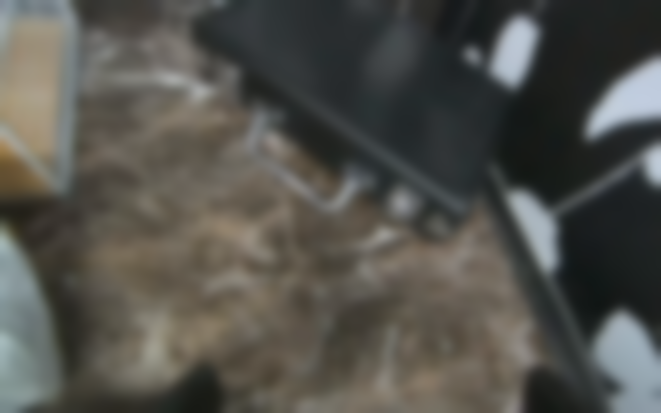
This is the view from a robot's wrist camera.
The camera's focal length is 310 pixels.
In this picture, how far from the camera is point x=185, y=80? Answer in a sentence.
The photo places point x=185, y=80 at a depth of 33.8 cm.
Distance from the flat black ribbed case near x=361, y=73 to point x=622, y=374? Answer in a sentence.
The 3D distance between point x=622, y=374 and the flat black ribbed case near x=361, y=73 comes to 38.4 cm.
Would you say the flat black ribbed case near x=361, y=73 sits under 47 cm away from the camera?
Yes
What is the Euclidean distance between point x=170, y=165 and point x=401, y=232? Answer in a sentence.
The real-world distance between point x=170, y=165 and point x=401, y=232 is approximately 21.4 cm.
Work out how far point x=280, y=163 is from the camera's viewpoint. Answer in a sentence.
The camera sees point x=280, y=163 at a depth of 30.7 cm.
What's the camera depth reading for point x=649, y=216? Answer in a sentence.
The distance from the camera to point x=649, y=216 comes out to 24.8 cm.
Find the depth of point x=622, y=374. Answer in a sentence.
The z-distance from the camera to point x=622, y=374 is 27.8 cm.
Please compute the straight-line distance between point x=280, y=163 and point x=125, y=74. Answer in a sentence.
The estimated distance from point x=125, y=74 to point x=280, y=163 is 17.4 cm.
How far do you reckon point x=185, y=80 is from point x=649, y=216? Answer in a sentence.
Going straight from point x=185, y=80 to point x=649, y=216 covers 46.8 cm.
